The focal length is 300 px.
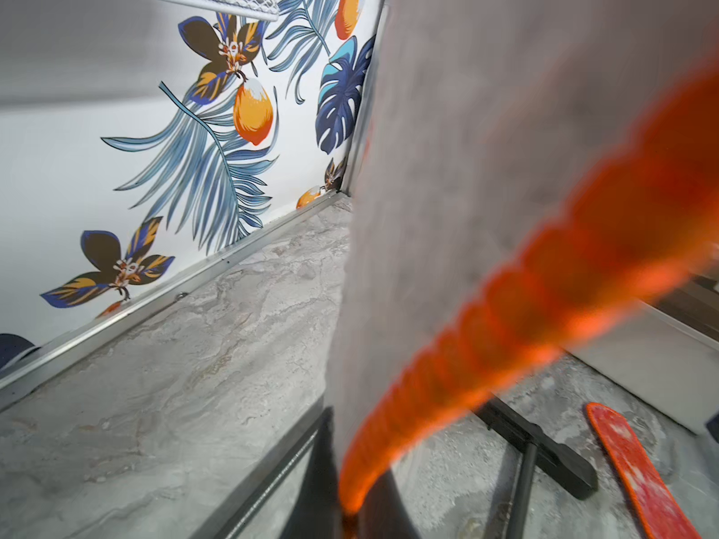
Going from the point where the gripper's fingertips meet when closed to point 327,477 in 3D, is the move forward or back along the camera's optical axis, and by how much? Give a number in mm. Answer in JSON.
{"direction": "back", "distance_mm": 30}

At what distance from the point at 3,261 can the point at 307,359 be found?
0.280 meters

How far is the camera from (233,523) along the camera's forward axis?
24.5 cm

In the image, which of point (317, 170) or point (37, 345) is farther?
point (317, 170)

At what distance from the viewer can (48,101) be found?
0.206 m

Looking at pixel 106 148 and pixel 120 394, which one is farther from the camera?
pixel 120 394

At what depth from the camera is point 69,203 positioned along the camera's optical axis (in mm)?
249

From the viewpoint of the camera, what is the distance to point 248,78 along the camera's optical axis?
0.357 meters

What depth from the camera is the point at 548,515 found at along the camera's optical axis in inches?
12.71

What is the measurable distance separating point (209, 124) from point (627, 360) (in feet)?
2.076

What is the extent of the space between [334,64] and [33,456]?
1.932ft

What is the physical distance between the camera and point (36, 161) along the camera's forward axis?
0.218 metres

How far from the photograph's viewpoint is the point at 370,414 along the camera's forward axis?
70 millimetres

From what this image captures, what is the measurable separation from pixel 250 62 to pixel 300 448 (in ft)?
1.331

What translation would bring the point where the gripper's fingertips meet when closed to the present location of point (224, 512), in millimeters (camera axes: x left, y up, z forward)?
(106, -136, 151)

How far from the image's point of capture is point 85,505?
0.228m

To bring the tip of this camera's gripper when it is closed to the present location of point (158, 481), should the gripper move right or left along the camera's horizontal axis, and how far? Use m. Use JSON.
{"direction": "left", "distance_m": 0.162}

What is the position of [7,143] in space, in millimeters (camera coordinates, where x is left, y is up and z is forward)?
(248, 83, 200)

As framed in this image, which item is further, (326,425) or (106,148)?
(106,148)

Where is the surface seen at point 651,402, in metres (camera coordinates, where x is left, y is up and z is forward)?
(-0.421, -0.179, 0.457)

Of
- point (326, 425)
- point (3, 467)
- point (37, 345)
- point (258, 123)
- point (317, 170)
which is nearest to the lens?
point (326, 425)

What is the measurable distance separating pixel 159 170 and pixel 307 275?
234 millimetres

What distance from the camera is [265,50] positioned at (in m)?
0.361

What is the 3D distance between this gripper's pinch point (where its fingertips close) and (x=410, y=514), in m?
0.254

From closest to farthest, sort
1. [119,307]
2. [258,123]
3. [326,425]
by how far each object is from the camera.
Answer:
[326,425], [119,307], [258,123]

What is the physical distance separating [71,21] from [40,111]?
64 millimetres

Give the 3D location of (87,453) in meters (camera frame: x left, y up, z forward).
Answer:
(0.225, -0.142, 0.250)
